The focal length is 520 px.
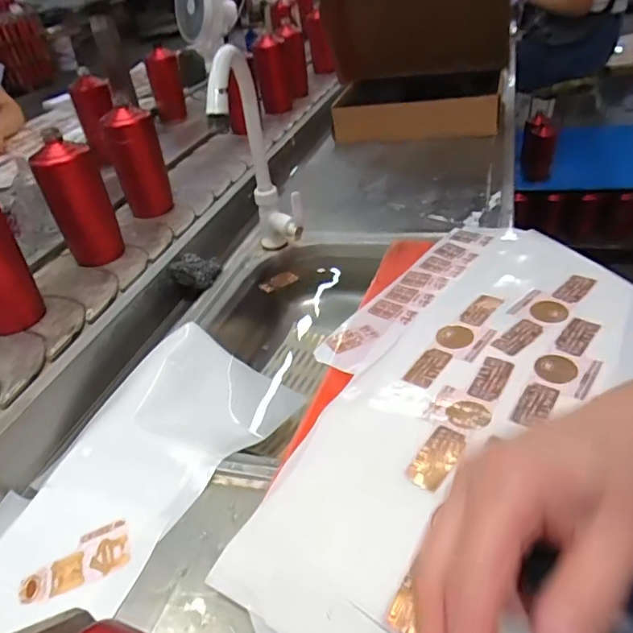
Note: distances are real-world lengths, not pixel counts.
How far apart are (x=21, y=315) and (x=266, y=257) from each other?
1.146ft

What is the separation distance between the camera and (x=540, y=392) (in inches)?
19.11

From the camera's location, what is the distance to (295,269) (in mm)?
796

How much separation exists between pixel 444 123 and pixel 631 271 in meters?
1.153

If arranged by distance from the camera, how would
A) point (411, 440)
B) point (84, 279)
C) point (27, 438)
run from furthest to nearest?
point (84, 279), point (27, 438), point (411, 440)

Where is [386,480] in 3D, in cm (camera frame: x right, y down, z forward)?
(5.5, 12.9, 41.2)

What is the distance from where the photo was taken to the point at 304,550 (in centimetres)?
38.2

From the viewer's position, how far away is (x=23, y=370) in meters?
0.599

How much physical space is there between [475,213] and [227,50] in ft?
1.444

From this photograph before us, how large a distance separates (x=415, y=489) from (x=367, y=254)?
0.472m

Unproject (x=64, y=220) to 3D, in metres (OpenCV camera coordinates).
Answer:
(-0.365, -0.140, 0.761)

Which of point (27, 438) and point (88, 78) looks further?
point (88, 78)

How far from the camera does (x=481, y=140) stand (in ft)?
3.625

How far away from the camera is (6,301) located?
0.670m

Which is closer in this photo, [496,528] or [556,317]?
[496,528]

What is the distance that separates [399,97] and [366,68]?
0.136m

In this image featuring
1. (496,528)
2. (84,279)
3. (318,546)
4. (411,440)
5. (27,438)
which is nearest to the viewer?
(496,528)

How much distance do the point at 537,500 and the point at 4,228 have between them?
2.195 feet

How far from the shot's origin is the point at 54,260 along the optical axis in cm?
82.9

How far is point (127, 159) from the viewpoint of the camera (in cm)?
87.1

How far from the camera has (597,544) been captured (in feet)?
0.611

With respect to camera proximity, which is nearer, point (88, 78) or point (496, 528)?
point (496, 528)

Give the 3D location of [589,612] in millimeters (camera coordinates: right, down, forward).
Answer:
(91, 99, 175)
